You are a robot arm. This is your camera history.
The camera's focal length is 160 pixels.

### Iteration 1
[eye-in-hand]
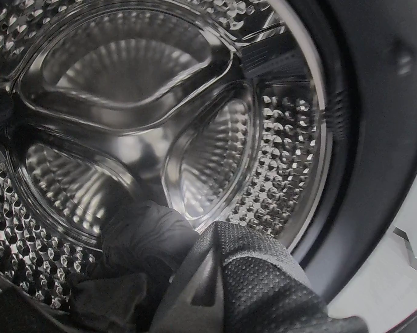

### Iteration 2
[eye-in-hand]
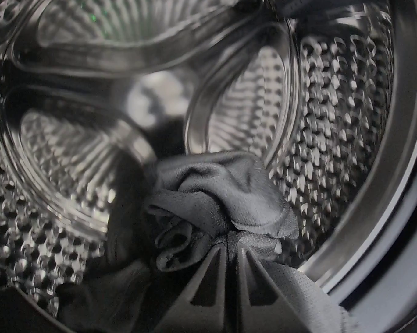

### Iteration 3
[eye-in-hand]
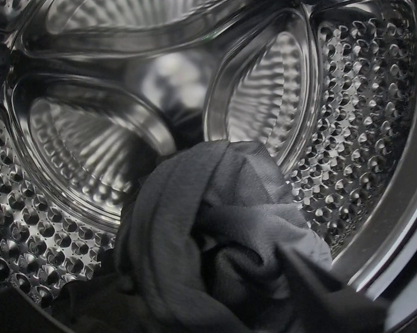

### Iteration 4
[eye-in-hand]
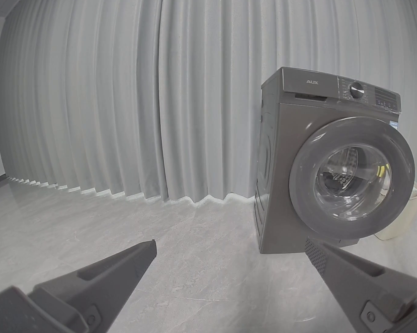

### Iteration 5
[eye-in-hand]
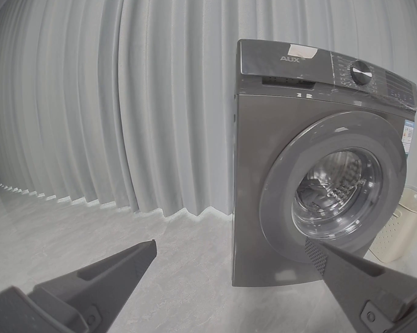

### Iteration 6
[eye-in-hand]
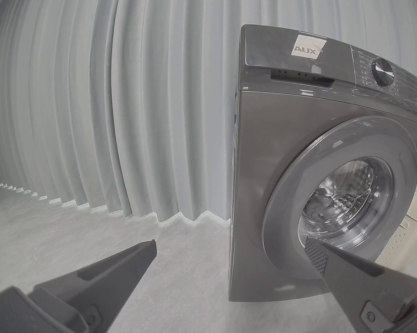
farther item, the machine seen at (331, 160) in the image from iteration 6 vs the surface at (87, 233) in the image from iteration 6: The surface at (87, 233) in the image from iteration 6
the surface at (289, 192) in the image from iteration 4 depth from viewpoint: 57 cm
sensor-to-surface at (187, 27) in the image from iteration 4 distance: 79 cm
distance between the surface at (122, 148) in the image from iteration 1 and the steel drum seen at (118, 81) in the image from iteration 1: 10 cm
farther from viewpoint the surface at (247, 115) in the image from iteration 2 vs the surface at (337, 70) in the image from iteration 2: The surface at (247, 115) in the image from iteration 2
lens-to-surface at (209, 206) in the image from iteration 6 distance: 100 cm
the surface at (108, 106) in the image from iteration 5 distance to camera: 86 cm
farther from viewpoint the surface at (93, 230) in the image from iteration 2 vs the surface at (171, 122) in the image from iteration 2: The surface at (93, 230) in the image from iteration 2
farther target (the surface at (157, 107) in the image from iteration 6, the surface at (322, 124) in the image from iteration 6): The surface at (157, 107) in the image from iteration 6
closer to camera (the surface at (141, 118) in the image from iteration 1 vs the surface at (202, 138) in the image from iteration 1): The surface at (141, 118) in the image from iteration 1
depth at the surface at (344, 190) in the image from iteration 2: 17 cm
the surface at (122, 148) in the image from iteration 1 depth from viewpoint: 24 cm
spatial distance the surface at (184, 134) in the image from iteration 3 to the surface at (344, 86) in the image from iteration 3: 25 cm
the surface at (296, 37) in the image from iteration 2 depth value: 19 cm
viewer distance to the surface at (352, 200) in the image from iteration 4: 54 cm
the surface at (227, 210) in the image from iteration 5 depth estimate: 103 cm
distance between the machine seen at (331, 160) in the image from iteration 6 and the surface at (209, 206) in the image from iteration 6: 83 cm
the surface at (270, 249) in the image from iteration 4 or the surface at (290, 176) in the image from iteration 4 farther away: The surface at (270, 249) in the image from iteration 4
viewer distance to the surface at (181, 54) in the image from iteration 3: 15 cm
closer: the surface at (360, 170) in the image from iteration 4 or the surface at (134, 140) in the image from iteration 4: The surface at (360, 170) in the image from iteration 4
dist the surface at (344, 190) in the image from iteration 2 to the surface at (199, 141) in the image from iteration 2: 22 cm
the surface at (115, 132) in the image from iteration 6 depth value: 82 cm
